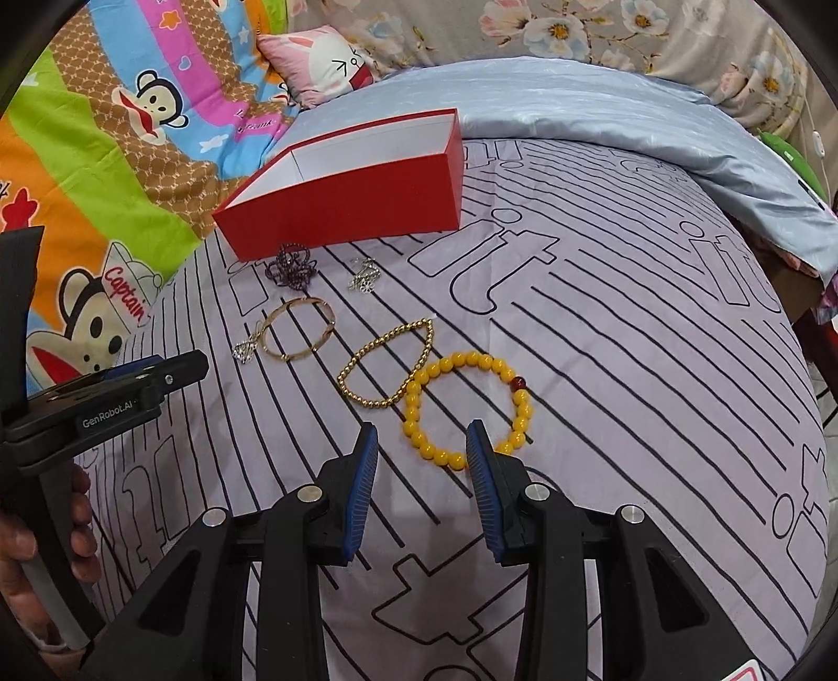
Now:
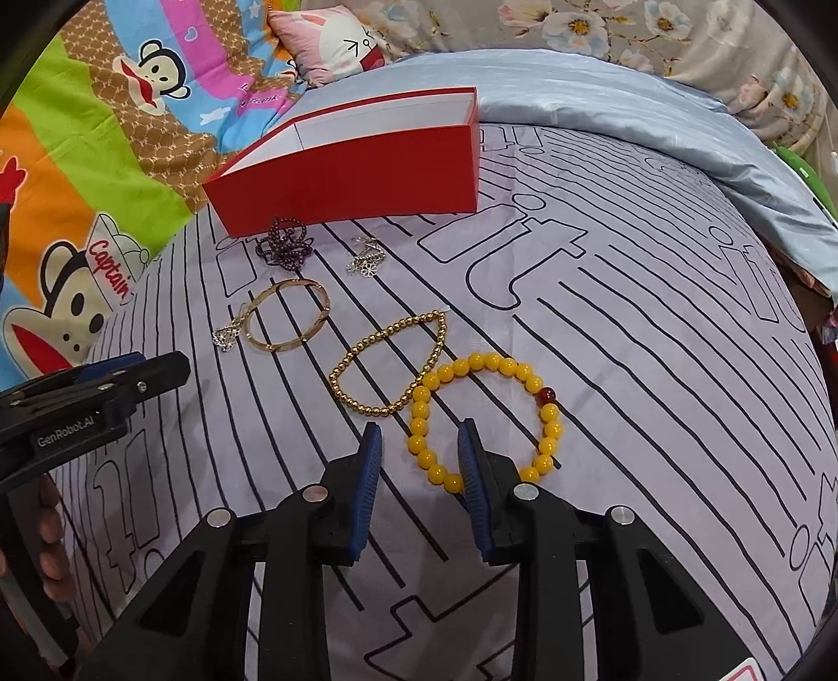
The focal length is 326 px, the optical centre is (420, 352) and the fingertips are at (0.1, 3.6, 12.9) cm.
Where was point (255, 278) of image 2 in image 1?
[267, 299]
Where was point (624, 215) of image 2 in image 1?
[595, 219]
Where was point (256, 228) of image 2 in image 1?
[264, 253]
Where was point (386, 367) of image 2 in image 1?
[384, 368]
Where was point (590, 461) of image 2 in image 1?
[559, 438]
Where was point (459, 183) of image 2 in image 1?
[442, 204]
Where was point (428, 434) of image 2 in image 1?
[420, 419]
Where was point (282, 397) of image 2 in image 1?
[298, 398]
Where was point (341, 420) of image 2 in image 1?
[349, 415]
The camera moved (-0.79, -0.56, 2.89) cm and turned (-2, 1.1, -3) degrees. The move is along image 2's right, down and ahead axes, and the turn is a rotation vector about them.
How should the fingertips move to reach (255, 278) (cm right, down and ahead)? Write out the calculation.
Same point in image 1: (267, 299)
Lens distortion: too large to triangulate
Depth by eye ≈ 21.2 cm
Right of the camera ≈ -12.1 cm
Down from the camera ≈ -5.4 cm
From the fingertips = (right, down, depth) - fingertips = (-12.1, -5.4, 21.2) - (0.1, 3.6, 12.9) = (-12.2, -9.0, 8.3) cm
Between the fingers? no
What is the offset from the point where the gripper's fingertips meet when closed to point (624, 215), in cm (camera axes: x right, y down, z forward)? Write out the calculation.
Same point in image 1: (595, 219)
Lens distortion: too large to triangulate
Depth by eye ≈ 19.3 cm
Right of the camera ≈ 15.3 cm
Down from the camera ≈ -10.3 cm
From the fingertips = (right, down, depth) - fingertips = (15.3, -10.3, 19.3) - (0.1, 3.6, 12.9) = (15.2, -13.9, 6.4) cm
Between the fingers? no
